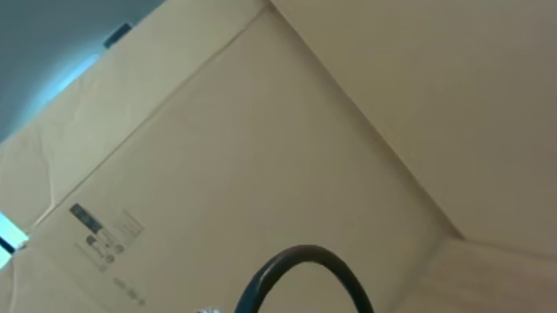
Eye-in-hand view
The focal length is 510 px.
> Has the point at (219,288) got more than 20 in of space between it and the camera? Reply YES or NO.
YES
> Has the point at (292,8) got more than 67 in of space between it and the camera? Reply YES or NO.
NO
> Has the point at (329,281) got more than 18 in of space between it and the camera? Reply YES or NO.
YES
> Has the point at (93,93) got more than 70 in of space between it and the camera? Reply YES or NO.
NO
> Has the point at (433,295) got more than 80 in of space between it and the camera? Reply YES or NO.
NO
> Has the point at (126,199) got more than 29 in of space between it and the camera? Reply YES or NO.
YES
